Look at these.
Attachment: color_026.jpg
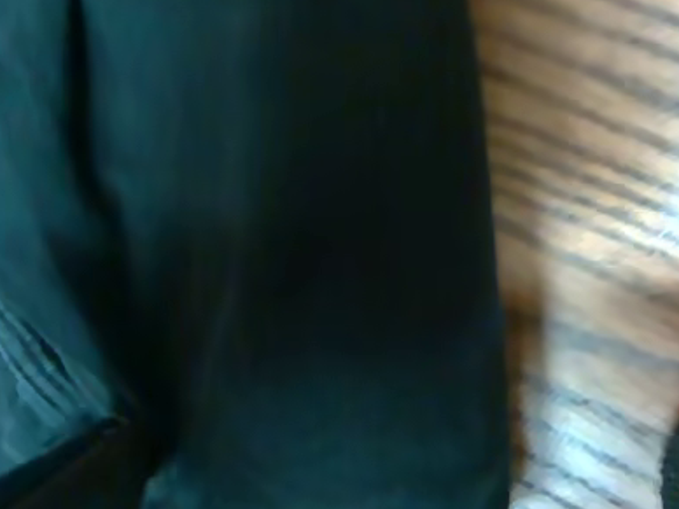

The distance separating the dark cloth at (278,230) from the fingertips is 4.2 cm.
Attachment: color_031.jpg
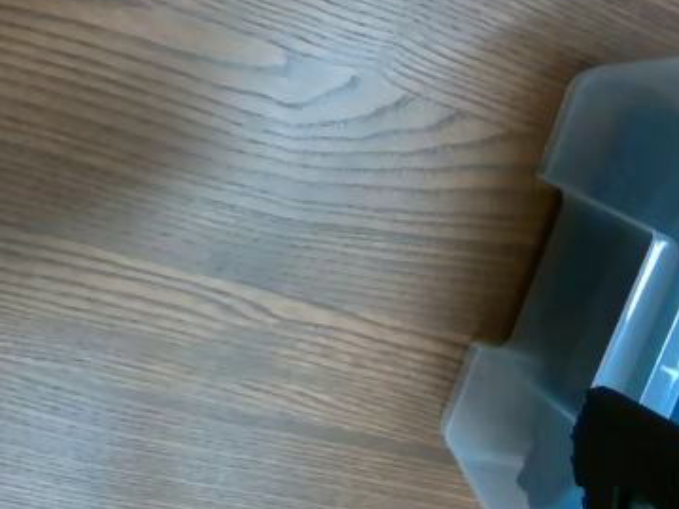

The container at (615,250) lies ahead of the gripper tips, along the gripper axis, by 17.7 cm.
